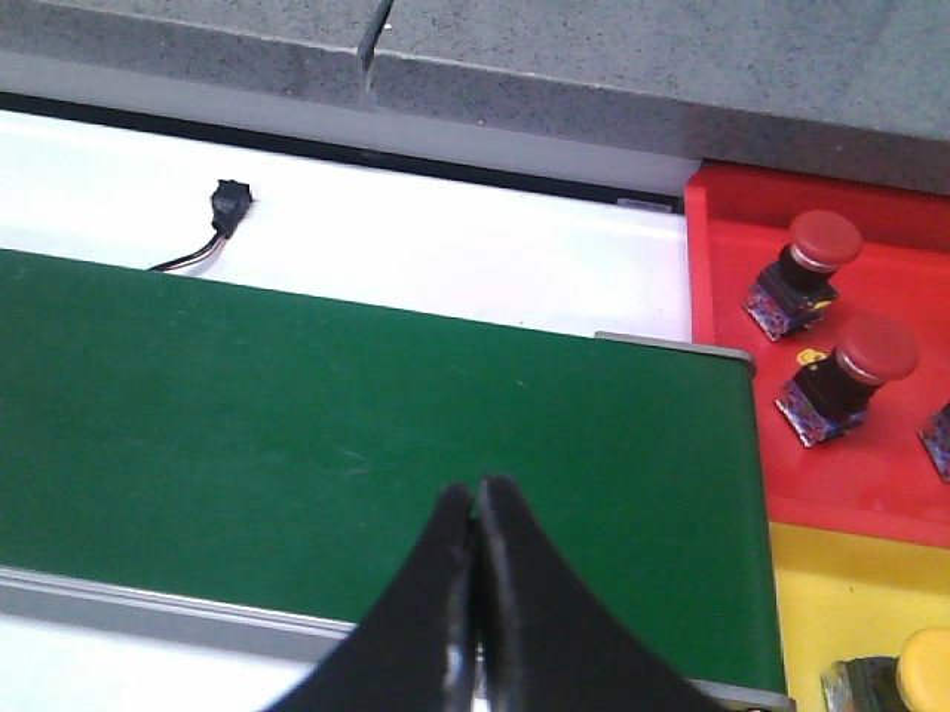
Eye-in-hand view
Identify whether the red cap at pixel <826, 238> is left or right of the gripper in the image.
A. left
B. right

B

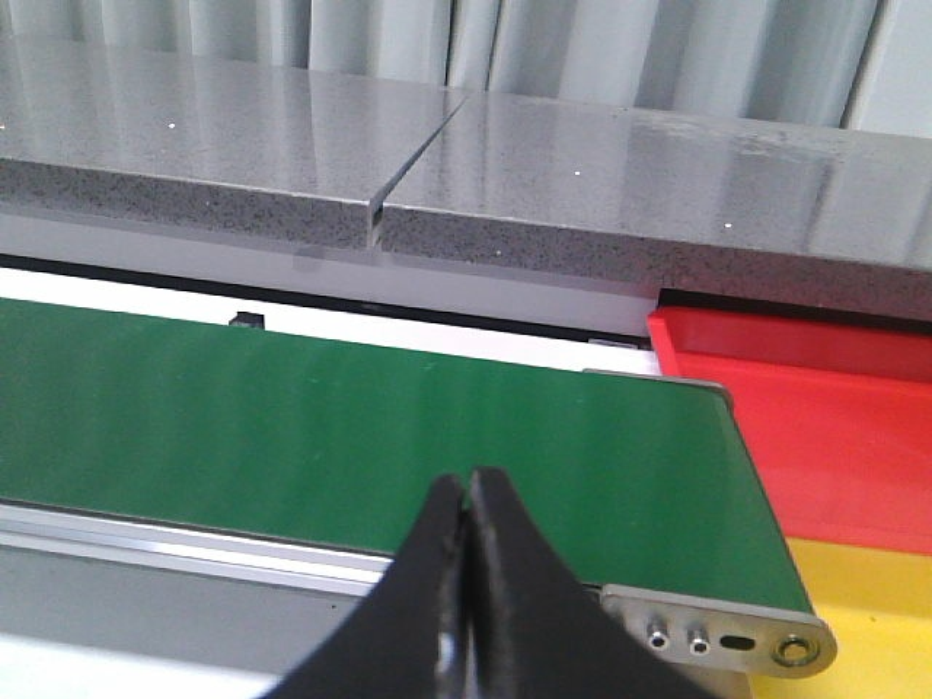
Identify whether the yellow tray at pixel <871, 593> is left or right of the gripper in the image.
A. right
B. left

A

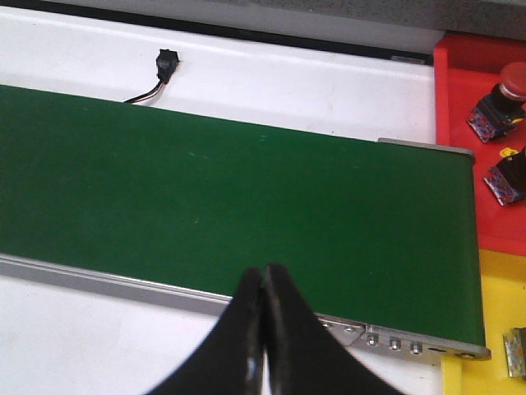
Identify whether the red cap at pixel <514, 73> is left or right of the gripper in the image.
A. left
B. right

B

